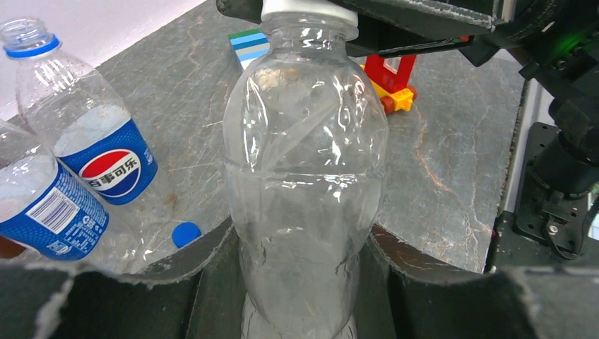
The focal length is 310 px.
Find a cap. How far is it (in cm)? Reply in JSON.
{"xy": [186, 232], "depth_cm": 34.1}
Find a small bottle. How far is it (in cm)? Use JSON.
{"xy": [73, 112], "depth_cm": 23.1}
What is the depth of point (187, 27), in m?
0.655
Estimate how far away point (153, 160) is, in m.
0.322
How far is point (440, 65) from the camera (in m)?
0.549
